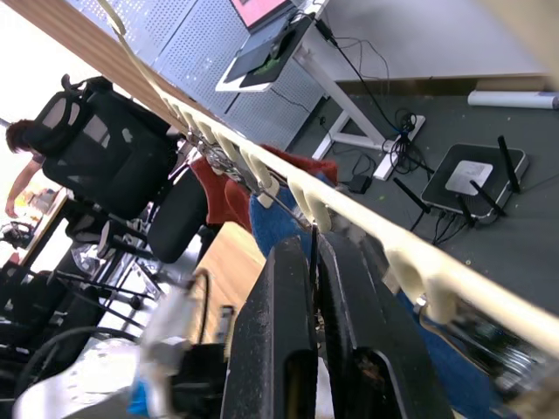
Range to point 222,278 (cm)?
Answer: Its depth is about 62 cm.
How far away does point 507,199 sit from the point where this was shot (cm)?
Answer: The depth is 99 cm.
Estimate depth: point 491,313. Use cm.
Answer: The depth is 6 cm.
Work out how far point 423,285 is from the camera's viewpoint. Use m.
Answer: It's 0.07 m away.
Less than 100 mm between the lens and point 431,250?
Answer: yes
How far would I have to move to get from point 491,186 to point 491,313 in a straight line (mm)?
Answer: They're about 1108 mm apart.
